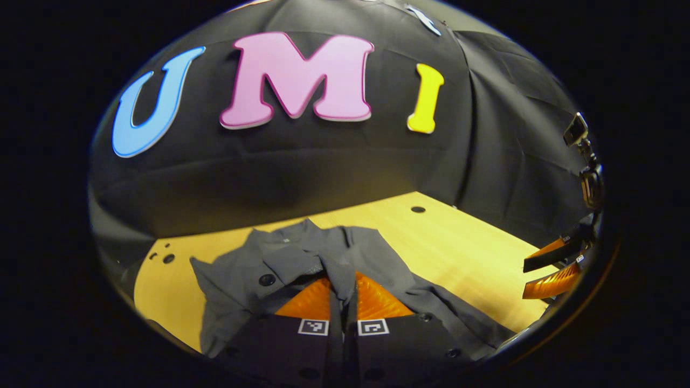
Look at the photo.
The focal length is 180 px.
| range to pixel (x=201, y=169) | 30 cm |
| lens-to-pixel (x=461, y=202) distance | 62 cm |
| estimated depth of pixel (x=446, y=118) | 48 cm |
